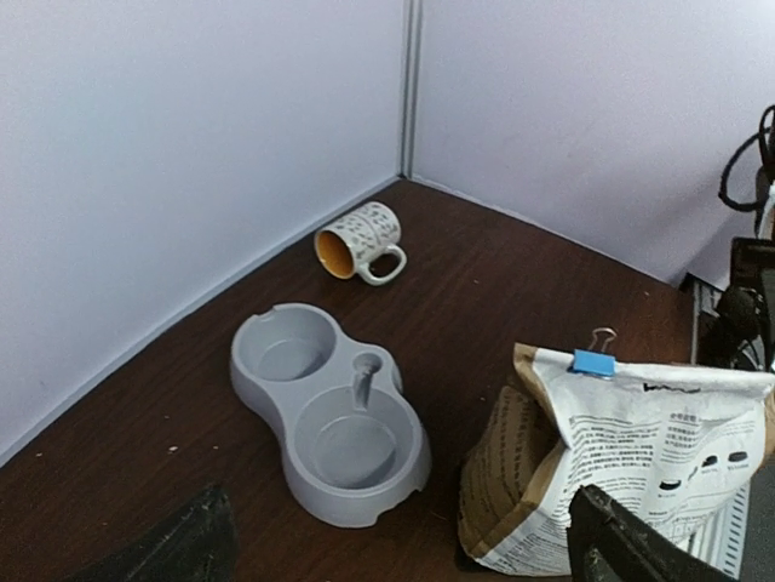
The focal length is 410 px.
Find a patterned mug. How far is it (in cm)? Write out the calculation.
Pixel: (367, 233)
Endpoints: (326, 269), (400, 230)
Span in the image = √((400 - 326)² + (269 - 230)²) = 84 px
Real span ≈ 13.5 cm
Depth = focal length · real span / span in the image = 410 · 13.5 / 84 = 65.9 cm
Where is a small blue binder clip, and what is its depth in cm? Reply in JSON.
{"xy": [587, 363], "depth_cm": 20.2}
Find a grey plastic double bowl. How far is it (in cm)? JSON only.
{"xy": [323, 388], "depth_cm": 43.3}
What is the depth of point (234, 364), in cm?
45.1
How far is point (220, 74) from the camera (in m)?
0.478
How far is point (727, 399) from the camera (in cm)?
19.8
